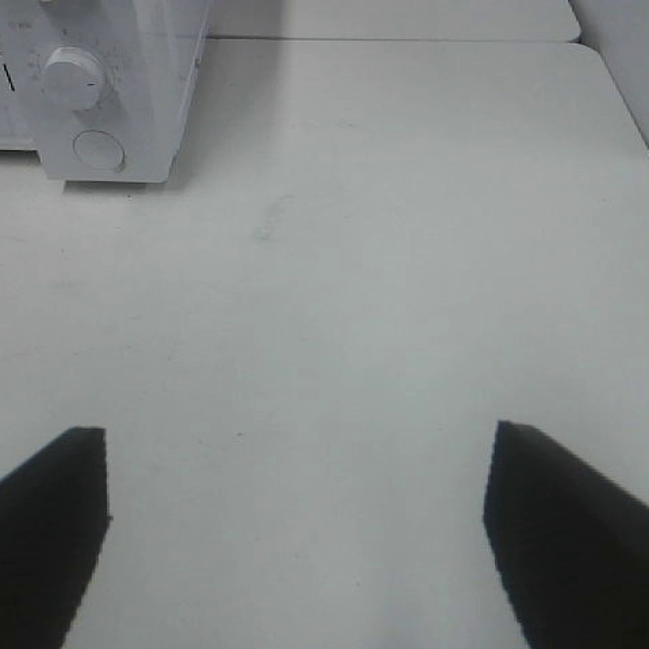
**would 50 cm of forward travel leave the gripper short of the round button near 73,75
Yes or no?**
No

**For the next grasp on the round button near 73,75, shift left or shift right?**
Going by the photo, left.

